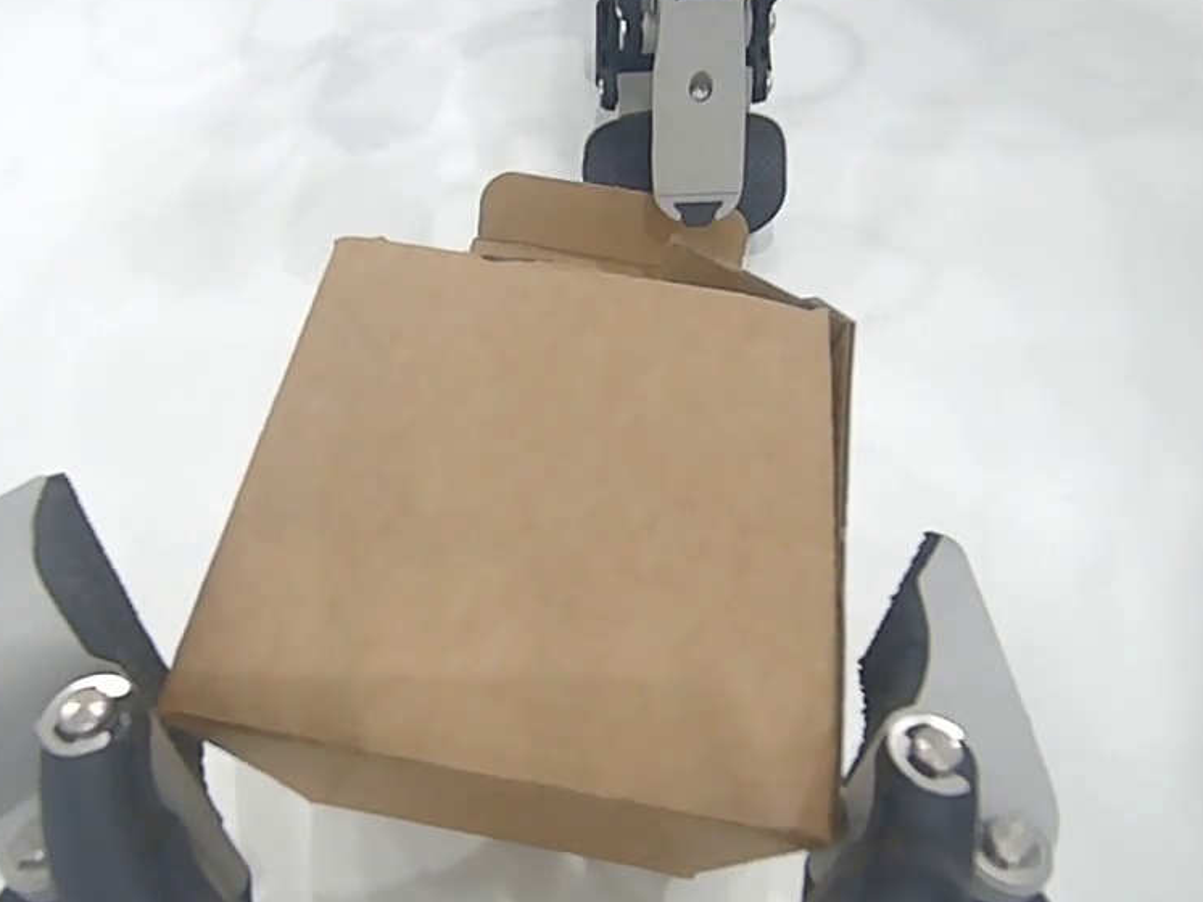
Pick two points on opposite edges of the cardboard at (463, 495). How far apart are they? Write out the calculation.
True size ~ 8.1 cm
Edge pixels: (255, 454), (839, 571)
Apparent size = sqrt((839 - 255)**2 + (571 - 454)**2) = 596 px
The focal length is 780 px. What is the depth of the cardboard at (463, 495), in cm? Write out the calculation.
Depth = focal length * true size / apparent size = 780 * 8.1 / 596 = 10.6 cm
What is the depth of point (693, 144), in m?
0.184
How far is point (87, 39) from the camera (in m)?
0.284
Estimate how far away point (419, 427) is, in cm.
11.0
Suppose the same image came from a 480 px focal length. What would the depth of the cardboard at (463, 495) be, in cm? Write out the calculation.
Depth = focal length * true size / apparent size = 480 * 8.1 / 596 = 6.5 cm
